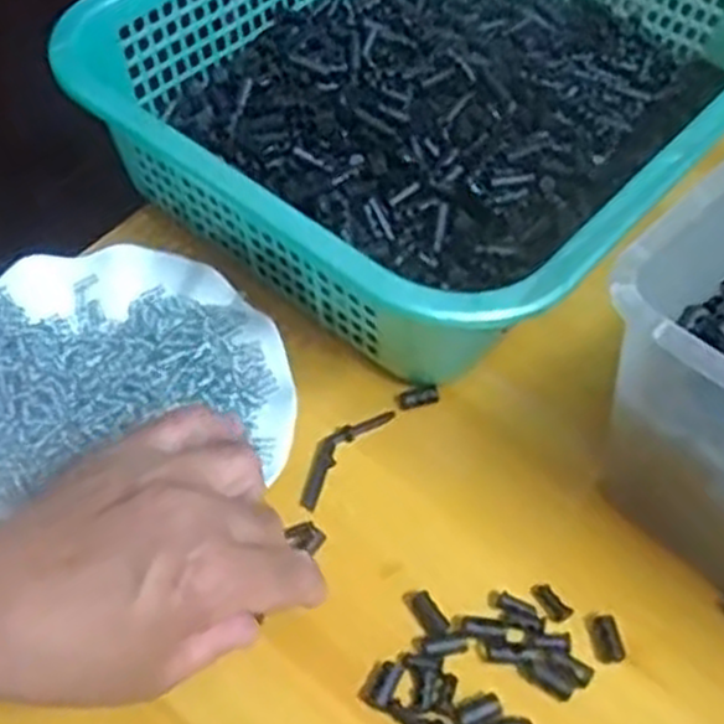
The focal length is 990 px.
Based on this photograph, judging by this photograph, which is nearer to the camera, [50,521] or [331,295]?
[50,521]

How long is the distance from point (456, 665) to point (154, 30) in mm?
371

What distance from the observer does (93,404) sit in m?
0.45

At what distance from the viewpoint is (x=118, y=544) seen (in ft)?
1.09

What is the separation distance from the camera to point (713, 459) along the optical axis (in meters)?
0.41

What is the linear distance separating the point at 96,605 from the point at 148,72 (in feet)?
1.11

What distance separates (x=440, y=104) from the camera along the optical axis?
55.5 centimetres

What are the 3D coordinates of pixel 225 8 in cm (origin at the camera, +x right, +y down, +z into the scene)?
(-8.1, -21.1, 57.7)

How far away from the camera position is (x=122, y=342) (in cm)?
47.8

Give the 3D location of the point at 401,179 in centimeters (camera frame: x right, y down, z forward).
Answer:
(2.0, -9.6, 52.0)

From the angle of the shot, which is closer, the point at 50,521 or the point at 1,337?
the point at 50,521

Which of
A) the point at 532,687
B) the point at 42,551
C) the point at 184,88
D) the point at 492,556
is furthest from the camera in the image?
the point at 184,88

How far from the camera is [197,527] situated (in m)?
0.34

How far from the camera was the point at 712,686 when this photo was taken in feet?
1.41

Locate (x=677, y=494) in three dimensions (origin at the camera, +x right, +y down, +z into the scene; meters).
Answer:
(0.129, 0.054, 0.422)

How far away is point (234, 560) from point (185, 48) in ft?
1.12

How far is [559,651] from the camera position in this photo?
0.42 meters

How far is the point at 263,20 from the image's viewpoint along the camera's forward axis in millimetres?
607

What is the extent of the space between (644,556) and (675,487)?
0.179ft

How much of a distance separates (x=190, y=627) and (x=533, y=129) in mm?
333

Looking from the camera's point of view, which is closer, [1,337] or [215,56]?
[1,337]

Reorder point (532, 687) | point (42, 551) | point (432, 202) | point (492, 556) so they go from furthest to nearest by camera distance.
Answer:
point (432, 202) > point (492, 556) > point (532, 687) > point (42, 551)

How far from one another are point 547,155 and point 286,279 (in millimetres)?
156
